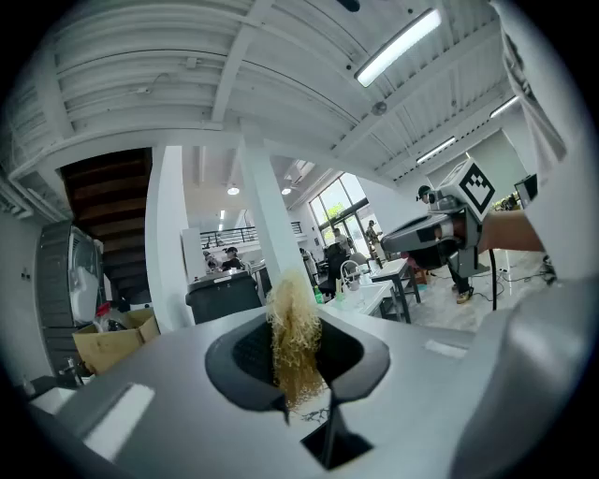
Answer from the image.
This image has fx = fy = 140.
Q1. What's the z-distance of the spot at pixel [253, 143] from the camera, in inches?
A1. 48.0 in from the camera.

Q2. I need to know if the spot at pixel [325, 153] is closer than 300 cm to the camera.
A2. Yes.

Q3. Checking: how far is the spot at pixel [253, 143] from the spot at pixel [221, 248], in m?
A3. ~5.202 m

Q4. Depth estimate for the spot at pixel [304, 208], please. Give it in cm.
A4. Depth: 636.2 cm.

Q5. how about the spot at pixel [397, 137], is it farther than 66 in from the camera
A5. Yes.

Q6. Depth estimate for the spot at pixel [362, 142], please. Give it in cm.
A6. I'd estimate 229.2 cm.

